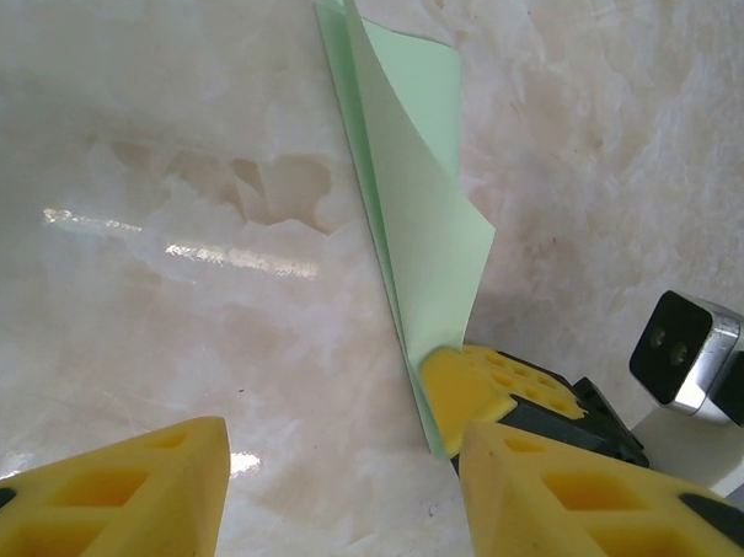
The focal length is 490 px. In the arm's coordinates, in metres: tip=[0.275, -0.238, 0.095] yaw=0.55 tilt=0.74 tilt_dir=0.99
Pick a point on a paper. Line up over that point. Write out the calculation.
Paper: at (395, 80)
Going straight down, the gripper lands at: (186, 339)
Error right in the picture ≈ 0.089 m
Error up in the picture ≈ 0.091 m
Picture right, in the arm's axes = (cos(yaw), sin(yaw)) = (cos(0.55), sin(0.55)) = (0.853, 0.523)
Picture up, in the arm's axes = (-sin(yaw), cos(yaw)) = (-0.523, 0.853)
Move = error right × picture right + error up × picture up = 0.089 × (0.853, 0.523) + 0.091 × (-0.523, 0.853) = (0.028, 0.124) m
Target = tip + move = (0.275, -0.238) + (0.028, 0.124) = (0.303, -0.114) m
Distance to move = √(0.028² + 0.124²) = 0.127 m
Lined up before the move (within 0.02 m)? 0.127 ≥ 0.02, so no
